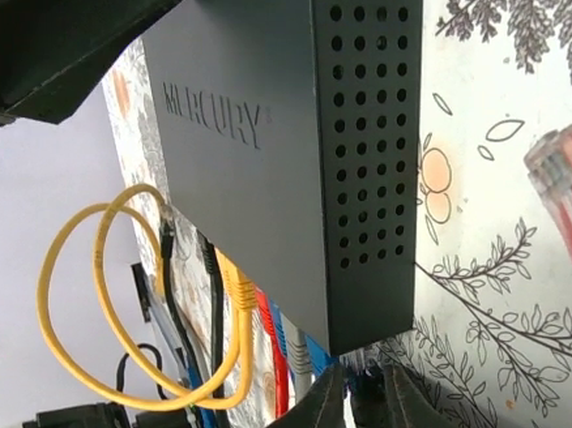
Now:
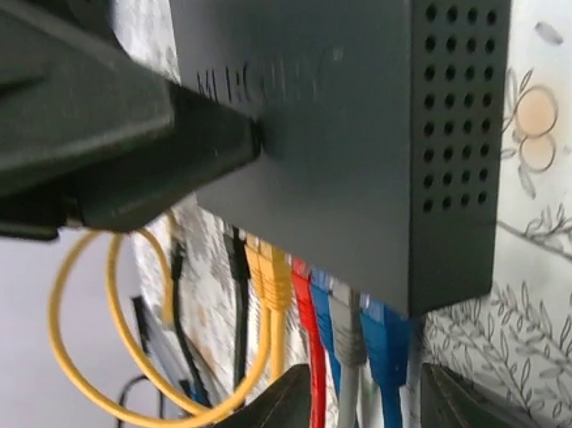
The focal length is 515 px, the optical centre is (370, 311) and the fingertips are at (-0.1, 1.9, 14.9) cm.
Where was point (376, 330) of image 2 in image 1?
[317, 350]
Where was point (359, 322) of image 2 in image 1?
[305, 340]
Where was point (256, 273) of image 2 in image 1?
[224, 273]
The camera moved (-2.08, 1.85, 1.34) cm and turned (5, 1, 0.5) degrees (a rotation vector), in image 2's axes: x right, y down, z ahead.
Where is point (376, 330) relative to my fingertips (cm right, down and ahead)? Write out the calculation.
In image 1: (317, 350)
Lens distortion: small
Without the rotation = (317, 350) rotated by (-5, -1, -0.5) degrees = (308, 396)
Shift in x = 308 − 376 = -68 px
Pixels from centre = 308 − 370 = -62 px
Depth = (focal length × move right − pixels from centre × move ahead) / shift = (515 × (-2.08) − (-62) × 1.34) / (-68) = (-1071.2 − (-83.08)) / (-68) = -988.12 / (-68) = 14.5 cm
Right of the camera = (x − centre x) × depth / focal length = (376 − 370) × 14.5 / 515 = 0.2 cm
Down from the camera = (y − centre y) × depth / focal length = (330 − 311) × 14.5 / 515 = 0.5 cm
Offset = (right, down, depth) − fingertips = (0.2, 0.5, 14.5) − (-0.1, 1.9, 14.9) = (0.3, -1.4, -0.4) cm
Is that point where the fingertips would close? maybe
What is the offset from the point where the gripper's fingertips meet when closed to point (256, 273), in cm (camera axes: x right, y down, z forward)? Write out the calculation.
In image 1: (224, 273)
Lens distortion: small
Without the rotation = (224, 273) rotated by (-5, -1, -0.5) degrees = (214, 319)
Shift in y = 319 − 273 = 46 px
Pixels from centre = 319 − 311 = 8 px
Depth = (focal length × move down − pixels from centre × move ahead) / shift = (515 × 1.85 − 8 × 1.34) / 46 = (952.75 − 10.72) / 46 = 942.03 / 46 = 20.5 cm
Right of the camera = (x − centre x) × depth / focal length = (256 − 370) × 20.5 / 515 = -4.5 cm
Down from the camera = (y − centre y) × depth / focal length = (273 − 311) × 20.5 / 515 = -1.5 cm
Offset = (right, down, depth) − fingertips = (-4.5, -1.5, 20.5) − (-0.1, 1.9, 14.9) = (-4.4, -3.4, 5.6) cm
Is that point where the fingertips would close? no
